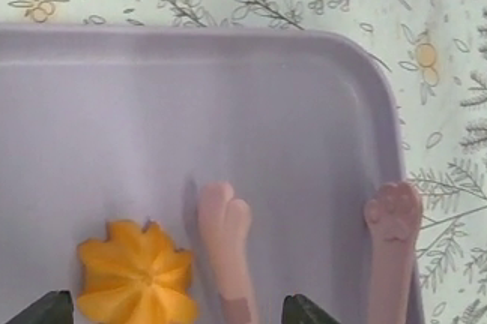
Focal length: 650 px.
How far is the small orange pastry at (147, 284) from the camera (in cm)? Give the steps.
True span ≈ 3.5 cm
Endpoints: (85, 283), (189, 286)
Span in the image = sqrt((189 - 85)^2 + (286 - 283)^2) = 104 px
Distance from the camera = focal length * true span / span in the image = 650 * 3.5 / 104 = 21.9 cm
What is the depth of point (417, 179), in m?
0.286
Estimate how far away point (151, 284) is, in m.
0.211
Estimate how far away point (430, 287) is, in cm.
28.5
